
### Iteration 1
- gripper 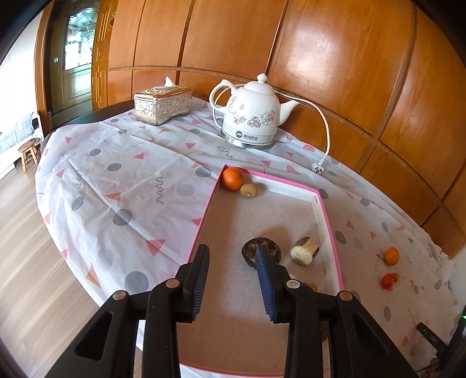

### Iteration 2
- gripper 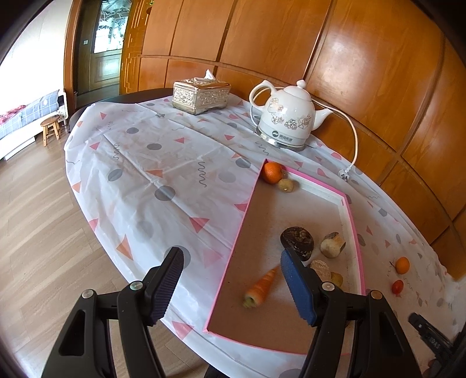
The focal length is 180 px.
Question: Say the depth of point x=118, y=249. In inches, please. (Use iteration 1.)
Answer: Roughly 7.2 in from the viewpoint.

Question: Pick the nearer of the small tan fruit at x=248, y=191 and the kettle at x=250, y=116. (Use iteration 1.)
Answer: The small tan fruit is the nearer one.

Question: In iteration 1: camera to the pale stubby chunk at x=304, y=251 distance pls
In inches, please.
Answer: It's 8.1 in away.

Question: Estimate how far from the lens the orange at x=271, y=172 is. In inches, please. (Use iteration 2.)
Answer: Maybe 11.5 in.

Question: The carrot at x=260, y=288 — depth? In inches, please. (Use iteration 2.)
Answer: 6.5 in or so.

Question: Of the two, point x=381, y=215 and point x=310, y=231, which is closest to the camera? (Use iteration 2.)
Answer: Point x=310, y=231 is nearer the lens.

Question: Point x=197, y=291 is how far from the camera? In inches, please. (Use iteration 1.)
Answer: Approximately 3.0 in.

